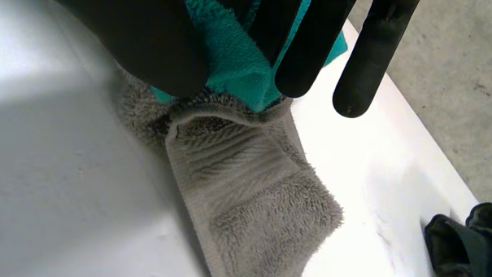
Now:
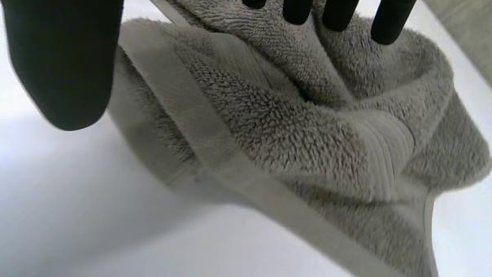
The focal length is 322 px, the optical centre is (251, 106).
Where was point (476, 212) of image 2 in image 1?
[304, 108]
